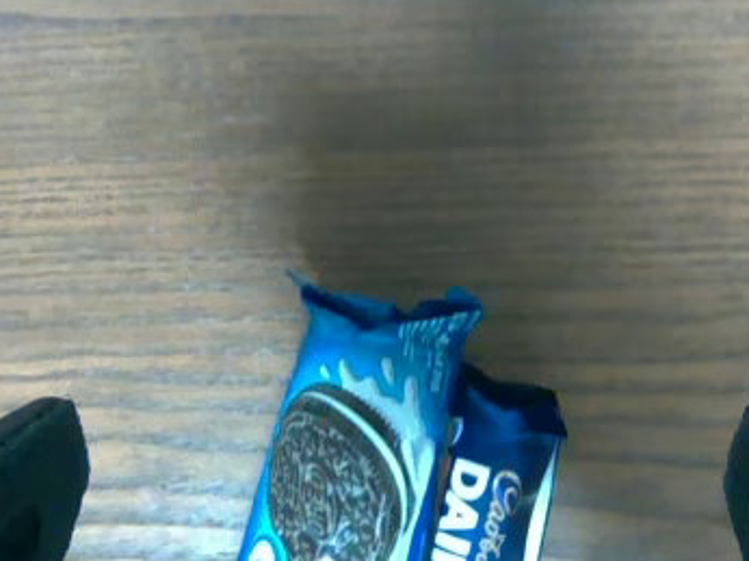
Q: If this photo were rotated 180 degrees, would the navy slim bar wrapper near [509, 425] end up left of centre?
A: yes
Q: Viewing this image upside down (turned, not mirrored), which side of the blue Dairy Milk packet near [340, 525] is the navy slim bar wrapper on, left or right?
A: left
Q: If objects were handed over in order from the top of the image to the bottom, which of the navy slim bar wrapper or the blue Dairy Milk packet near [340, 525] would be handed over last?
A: the blue Dairy Milk packet
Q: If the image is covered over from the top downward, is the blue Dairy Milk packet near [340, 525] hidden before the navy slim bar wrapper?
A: no
